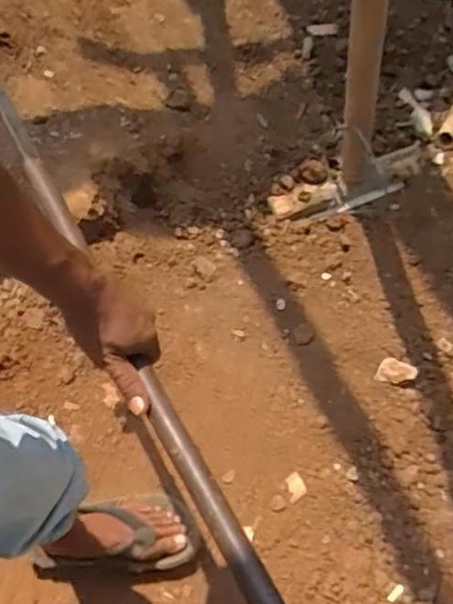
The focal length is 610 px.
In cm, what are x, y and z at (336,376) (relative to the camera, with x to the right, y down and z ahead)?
(21.4, 14.4, 116.2)

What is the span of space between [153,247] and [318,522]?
0.695 meters

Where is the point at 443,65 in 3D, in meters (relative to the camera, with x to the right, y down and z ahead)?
(0.604, -0.657, 1.698)

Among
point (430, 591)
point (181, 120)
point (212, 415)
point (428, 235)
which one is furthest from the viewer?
point (181, 120)

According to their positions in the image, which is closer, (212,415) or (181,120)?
(212,415)

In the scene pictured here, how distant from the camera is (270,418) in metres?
1.144

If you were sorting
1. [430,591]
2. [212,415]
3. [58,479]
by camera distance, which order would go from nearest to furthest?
1. [58,479]
2. [430,591]
3. [212,415]

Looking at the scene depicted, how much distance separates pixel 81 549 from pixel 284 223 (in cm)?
81.5

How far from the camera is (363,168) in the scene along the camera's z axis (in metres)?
1.434

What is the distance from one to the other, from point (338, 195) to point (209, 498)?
1.023 meters

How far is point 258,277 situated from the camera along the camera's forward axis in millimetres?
1332

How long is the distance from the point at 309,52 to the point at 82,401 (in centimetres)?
103.8

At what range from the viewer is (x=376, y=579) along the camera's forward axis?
3.153ft

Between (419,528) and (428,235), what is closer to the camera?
(419,528)

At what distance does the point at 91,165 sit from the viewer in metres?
1.378

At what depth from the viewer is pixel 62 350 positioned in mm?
1232

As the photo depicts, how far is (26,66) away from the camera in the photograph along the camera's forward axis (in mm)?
1481

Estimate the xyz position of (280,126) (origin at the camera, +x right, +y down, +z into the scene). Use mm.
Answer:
(136, -433, 1532)

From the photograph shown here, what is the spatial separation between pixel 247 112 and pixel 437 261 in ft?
2.017

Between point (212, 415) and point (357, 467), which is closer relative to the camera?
point (357, 467)

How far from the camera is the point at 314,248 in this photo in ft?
4.440

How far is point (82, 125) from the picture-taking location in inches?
55.42

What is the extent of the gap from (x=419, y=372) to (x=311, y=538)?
1.236 ft
